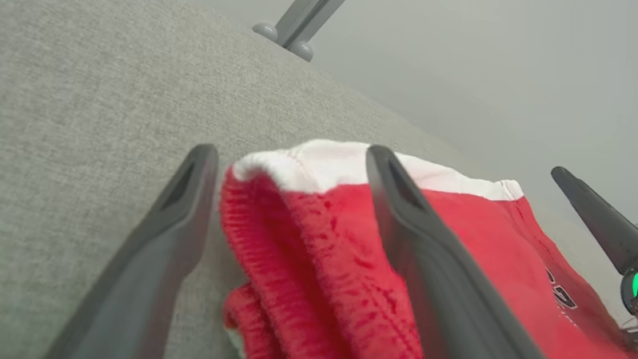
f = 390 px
The depth of the surface at column 211, row 137 is 17 cm.
The distance separating the surface at column 185, row 74 and the surface at column 111, row 230 is roughly 9 cm.
The surface at column 185, row 74 lies at roughly 18 cm from the camera.
